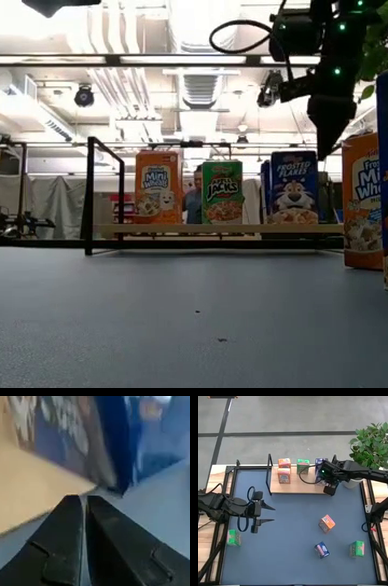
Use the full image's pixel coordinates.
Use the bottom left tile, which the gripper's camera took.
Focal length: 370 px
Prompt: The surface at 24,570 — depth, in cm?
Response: ~6.5 centimetres

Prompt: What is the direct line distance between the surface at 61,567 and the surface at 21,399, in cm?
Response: ~10.5 centimetres

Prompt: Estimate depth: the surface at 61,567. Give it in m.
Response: ~0.067 metres

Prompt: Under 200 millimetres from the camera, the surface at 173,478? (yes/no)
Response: No

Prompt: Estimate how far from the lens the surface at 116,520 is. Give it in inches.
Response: ~3.5 inches

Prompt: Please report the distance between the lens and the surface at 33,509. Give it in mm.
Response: ~212 millimetres

